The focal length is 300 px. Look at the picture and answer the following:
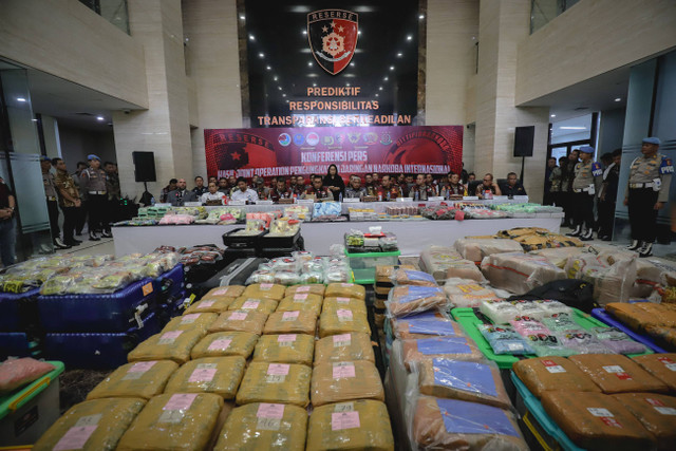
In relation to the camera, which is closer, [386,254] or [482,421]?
[482,421]

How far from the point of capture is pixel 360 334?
57.4 inches

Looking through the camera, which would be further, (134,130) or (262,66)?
(262,66)

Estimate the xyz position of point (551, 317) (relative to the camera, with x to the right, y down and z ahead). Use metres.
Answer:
(1.25, 0.54, 1.73)

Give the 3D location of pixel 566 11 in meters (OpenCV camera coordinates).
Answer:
(4.39, -4.12, 5.70)

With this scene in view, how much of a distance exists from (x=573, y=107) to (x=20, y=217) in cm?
1154

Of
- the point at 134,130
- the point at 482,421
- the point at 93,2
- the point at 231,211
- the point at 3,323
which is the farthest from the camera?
the point at 134,130

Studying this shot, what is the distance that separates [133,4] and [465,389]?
9342 mm

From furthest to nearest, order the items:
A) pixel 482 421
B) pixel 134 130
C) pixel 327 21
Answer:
pixel 327 21, pixel 134 130, pixel 482 421

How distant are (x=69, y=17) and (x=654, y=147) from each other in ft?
30.4

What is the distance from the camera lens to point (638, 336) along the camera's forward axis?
5.17ft

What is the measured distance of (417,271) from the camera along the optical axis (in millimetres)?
2230

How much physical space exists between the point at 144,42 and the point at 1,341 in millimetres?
7190

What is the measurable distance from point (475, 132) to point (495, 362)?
27.3 ft

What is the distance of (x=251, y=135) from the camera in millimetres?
8305

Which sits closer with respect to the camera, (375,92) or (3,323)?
(3,323)

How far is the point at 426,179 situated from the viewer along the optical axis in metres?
7.24

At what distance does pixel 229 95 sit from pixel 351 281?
27.7 ft

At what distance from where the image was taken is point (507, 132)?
7320mm

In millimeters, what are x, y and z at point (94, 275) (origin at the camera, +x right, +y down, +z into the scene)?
(-1758, 359, 2143)

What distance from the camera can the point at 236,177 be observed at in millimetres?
8383

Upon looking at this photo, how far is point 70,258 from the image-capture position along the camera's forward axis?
267 cm

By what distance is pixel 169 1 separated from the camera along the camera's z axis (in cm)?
703
